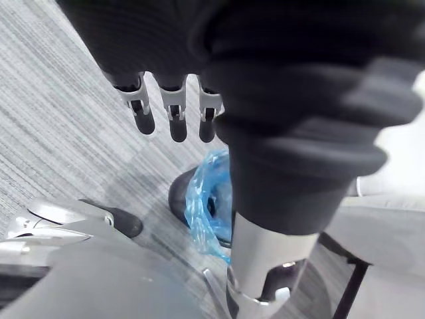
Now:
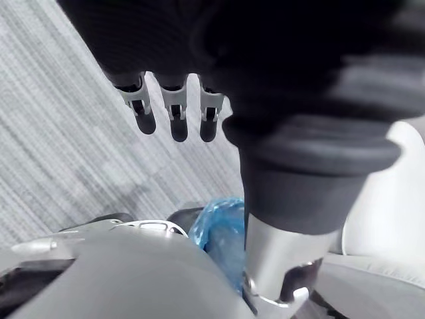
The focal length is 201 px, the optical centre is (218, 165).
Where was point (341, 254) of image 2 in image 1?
[357, 196]
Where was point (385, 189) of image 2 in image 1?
hidden
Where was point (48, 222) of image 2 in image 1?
[56, 195]
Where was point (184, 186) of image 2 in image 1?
[185, 148]
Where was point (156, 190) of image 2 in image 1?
[157, 155]
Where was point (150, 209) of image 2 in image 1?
[153, 173]
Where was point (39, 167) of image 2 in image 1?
[36, 141]
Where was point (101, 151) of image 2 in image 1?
[94, 120]
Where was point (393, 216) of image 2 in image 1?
[413, 149]
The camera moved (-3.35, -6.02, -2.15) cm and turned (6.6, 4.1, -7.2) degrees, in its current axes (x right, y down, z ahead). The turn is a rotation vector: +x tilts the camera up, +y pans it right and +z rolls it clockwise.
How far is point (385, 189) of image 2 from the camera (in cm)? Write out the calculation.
Match in image 1: hidden, so can't triangulate
Estimated depth ≈ 56.6 cm
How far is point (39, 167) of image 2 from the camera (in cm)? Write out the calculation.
Match in image 1: (36, 141)
Lens distortion: small
Without the rotation = (36, 141) rotated by (-6.6, -4.1, 7.2) degrees = (14, 139)
Shift in y = 139 - 167 = -28 px
Pixels from centre = 139 - 165 = -26 px
Depth = (focal length · move down - pixels from centre · move ahead) / shift = (201 · (-6.02) - (-26) · (-2.15)) / (-28) = (-1210.02 - 55.9) / (-28) = -1265.92 / (-28) = 45.2 cm
